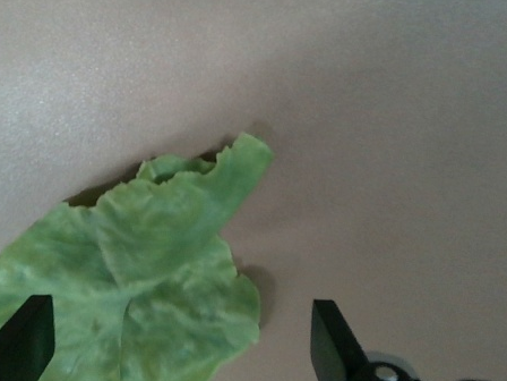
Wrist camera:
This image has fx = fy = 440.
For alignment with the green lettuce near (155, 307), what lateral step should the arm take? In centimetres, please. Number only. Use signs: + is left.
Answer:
1.3
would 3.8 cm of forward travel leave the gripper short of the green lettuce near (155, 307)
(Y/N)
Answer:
N
